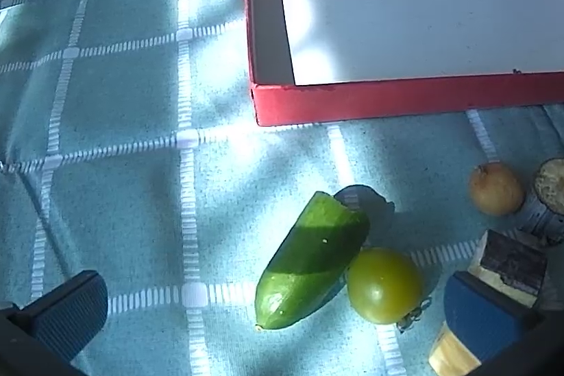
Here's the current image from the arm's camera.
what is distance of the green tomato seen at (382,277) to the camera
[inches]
Approximately 8.5 in.
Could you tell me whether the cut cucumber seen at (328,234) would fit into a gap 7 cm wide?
Yes.
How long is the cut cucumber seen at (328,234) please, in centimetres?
Approximately 6.6 cm.
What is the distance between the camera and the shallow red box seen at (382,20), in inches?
Approximately 14.4 in.
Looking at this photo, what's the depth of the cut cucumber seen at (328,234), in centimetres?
Approximately 22.7 cm.
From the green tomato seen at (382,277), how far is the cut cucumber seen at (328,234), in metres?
Approximately 0.031 m.
